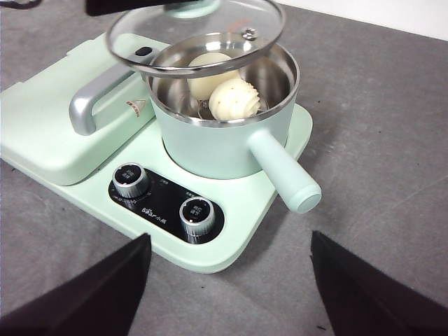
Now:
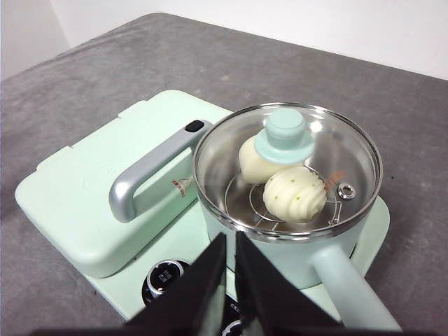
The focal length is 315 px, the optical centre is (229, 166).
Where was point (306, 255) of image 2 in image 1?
[243, 140]
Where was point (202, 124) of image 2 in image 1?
[150, 49]
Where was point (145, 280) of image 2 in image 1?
[111, 181]
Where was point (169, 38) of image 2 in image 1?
out of view
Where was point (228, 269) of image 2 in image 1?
[183, 170]
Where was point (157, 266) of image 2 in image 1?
[120, 168]
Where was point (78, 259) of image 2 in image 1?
[45, 167]
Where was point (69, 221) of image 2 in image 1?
[33, 139]
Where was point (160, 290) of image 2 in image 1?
[125, 184]
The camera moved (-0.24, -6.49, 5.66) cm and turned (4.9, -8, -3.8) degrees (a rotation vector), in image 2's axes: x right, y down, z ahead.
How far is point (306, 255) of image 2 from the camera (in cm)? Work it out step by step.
Match in image 1: (243, 140)
Lens distortion: small
With the camera's turn undone = (243, 140) rotated by (-4.9, 8, 3.8) degrees = (288, 169)
Shift in y = 169 − 255 = -86 px
Pixels from centre = 169 − 166 = 3 px
Depth = (focal length × move down − pixels from centre × move ahead) / shift = (315 × (-6.49) − 3 × 5.66) / (-86) = (-2044.35 − 16.98) / (-86) = -2061.33 / (-86) = 24.0 cm
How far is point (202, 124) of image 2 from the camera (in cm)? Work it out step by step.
Match in image 1: (150, 49)
Lens distortion: small
With the camera's turn undone = (150, 49) rotated by (-4.9, 8, 3.8) degrees = (204, 78)
Shift in y = 78 − 124 = -46 px
Pixels from centre = 78 − 166 = -88 px
Depth = (focal length × move down − pixels from centre × move ahead) / shift = (315 × (-6.49) − (-88) × 5.66) / (-46) = (-2044.35 − (-498.08)) / (-46) = -1546.27 / (-46) = 33.6 cm
